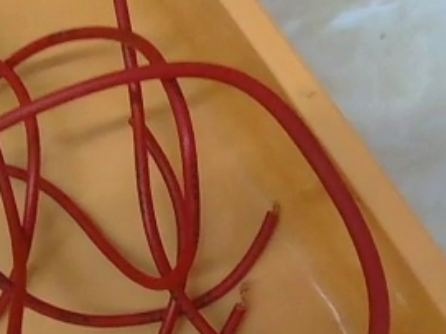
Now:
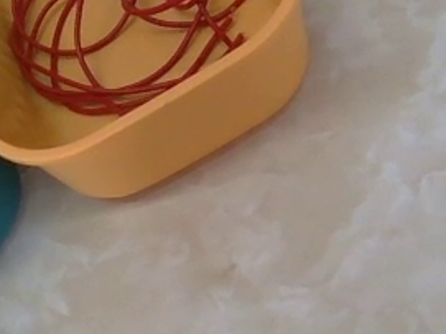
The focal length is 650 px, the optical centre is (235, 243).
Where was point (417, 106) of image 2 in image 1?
out of view
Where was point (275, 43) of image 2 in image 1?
out of view
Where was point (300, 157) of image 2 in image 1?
out of view
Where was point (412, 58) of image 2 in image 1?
out of view
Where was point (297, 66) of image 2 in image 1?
out of view
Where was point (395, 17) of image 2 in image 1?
out of view
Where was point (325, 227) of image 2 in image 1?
out of view
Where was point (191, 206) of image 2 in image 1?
out of view
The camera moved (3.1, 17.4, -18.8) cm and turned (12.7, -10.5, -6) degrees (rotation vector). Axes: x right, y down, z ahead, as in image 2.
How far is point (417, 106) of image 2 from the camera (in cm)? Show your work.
In image 1: out of view, so can't triangulate
Depth by eye ~ 29.8 cm
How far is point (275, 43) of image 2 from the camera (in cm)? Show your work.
In image 1: out of view, so can't triangulate
Depth by eye ~ 26.3 cm
